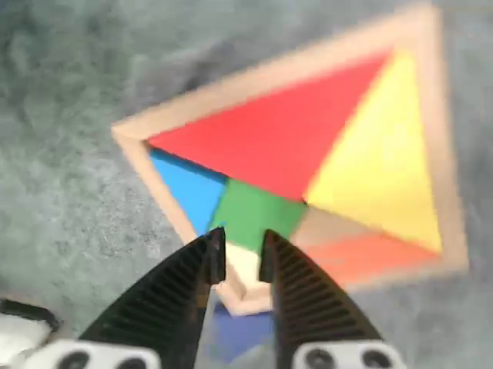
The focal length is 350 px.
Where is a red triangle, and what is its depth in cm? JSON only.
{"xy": [269, 141], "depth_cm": 14.0}
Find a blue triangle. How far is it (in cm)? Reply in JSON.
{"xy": [188, 191], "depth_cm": 15.9}
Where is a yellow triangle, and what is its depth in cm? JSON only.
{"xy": [381, 164], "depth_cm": 14.3}
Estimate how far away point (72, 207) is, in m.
0.180
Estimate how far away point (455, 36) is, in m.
0.124
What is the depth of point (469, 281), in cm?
18.2
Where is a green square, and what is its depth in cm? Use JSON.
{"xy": [249, 214], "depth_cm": 15.8}
